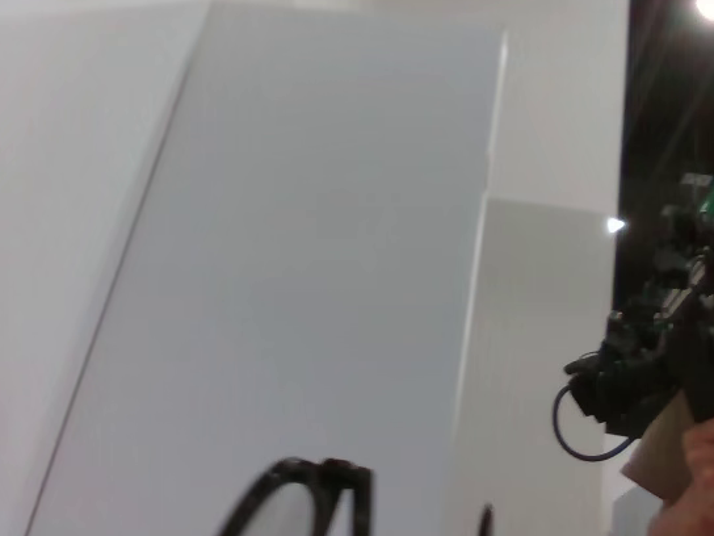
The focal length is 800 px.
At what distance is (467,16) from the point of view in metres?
2.290

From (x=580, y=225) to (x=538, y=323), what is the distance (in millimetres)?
286

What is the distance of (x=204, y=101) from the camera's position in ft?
3.118

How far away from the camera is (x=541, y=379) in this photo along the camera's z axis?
1799mm

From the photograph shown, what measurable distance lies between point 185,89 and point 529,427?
3.714ft

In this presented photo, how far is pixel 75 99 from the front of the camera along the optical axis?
73.2 centimetres

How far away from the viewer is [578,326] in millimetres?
1848

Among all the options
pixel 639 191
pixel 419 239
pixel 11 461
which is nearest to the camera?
pixel 11 461

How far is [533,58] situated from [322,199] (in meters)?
1.509

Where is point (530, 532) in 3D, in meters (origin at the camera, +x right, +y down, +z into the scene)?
(0.356, 0.542, 1.659)

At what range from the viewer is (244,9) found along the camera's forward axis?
3.367 feet

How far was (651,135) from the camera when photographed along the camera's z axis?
439.0cm

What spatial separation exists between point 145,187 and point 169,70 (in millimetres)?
146

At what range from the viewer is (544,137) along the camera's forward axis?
2.085 metres

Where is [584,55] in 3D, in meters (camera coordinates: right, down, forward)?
(0.620, -0.578, 2.193)

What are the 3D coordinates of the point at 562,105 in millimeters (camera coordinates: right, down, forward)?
(543, -430, 2125)

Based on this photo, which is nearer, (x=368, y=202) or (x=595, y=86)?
(x=368, y=202)

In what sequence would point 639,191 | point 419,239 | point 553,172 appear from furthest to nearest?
1. point 639,191
2. point 553,172
3. point 419,239

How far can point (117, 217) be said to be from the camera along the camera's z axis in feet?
2.719

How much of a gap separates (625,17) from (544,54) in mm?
260

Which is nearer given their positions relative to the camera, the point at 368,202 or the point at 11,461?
the point at 11,461

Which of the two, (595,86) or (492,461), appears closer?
(492,461)

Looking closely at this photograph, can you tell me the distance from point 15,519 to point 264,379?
248mm
